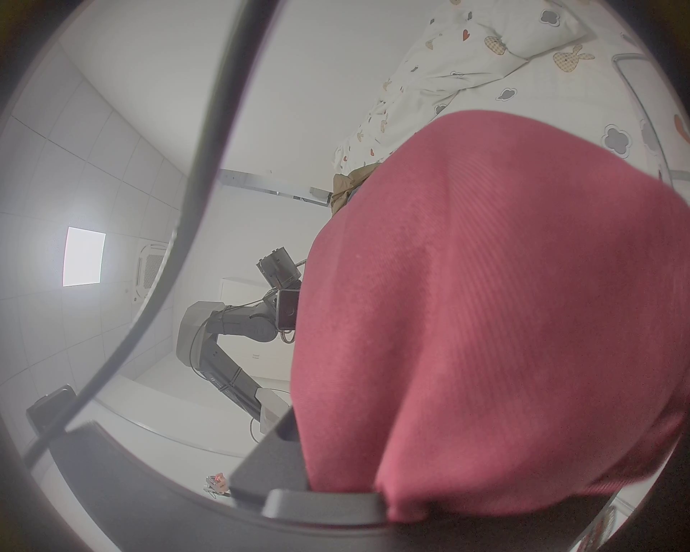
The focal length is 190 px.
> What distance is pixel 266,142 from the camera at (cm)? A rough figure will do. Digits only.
151
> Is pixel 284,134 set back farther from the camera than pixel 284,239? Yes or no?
no
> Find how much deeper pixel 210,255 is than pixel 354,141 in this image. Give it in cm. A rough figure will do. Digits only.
178
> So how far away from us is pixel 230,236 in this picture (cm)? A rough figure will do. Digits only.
295
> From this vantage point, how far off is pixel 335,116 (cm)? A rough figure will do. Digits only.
108
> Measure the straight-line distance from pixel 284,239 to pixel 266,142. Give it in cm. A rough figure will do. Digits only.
185
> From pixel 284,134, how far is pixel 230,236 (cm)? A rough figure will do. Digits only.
224
